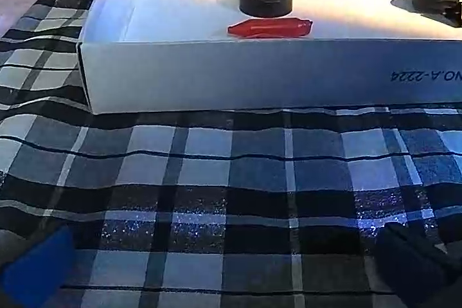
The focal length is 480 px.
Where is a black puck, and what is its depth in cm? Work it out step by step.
Pixel: (263, 0)
Edge pixels: (239, 0), (292, 0)
Apparent span = 292 - 239 = 53 px
Actual span ~ 3.3 cm
Depth = focal length * actual span / apparent span = 480 * 3.3 / 53 = 29.9 cm
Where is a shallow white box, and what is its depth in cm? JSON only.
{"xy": [157, 46], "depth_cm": 19.6}
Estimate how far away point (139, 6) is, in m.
0.304
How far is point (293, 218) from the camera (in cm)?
16.6
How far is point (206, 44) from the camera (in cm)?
19.6
